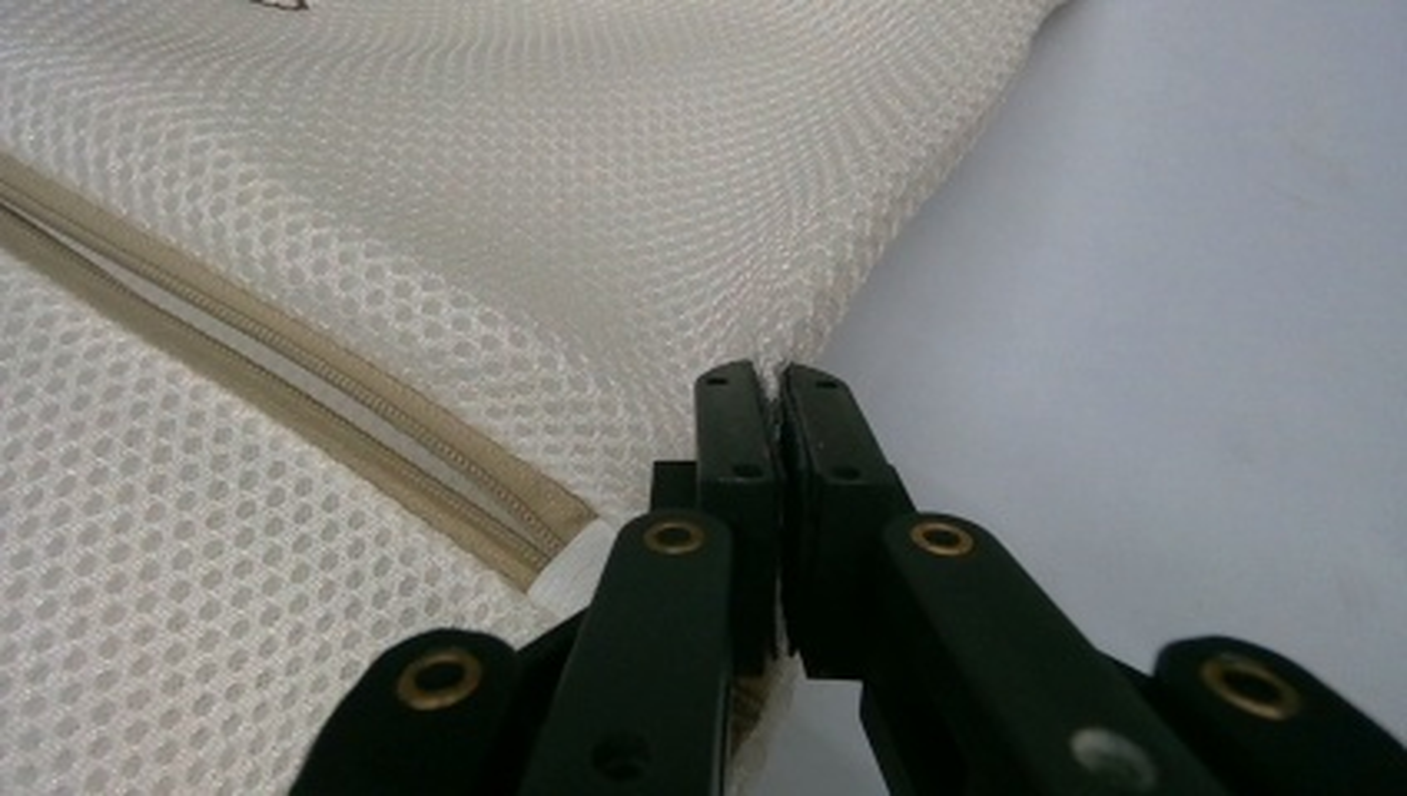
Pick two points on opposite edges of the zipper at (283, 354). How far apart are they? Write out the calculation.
Physical size ≈ 1.7 cm
Opposite edges: (252, 401), (304, 324)
Size in pixels = √((304 − 252)² + (401 − 324)²) = 93 px
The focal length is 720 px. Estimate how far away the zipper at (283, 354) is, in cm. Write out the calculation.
Depth = focal length × physical size / size in pixels = 720 × 1.7 / 93 = 13.2 cm
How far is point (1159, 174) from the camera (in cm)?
18.4
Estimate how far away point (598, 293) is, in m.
0.150
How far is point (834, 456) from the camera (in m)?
0.081
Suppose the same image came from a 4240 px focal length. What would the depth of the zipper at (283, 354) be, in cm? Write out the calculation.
Depth = focal length × physical size / size in pixels = 4240 × 1.7 / 93 = 77.5 cm
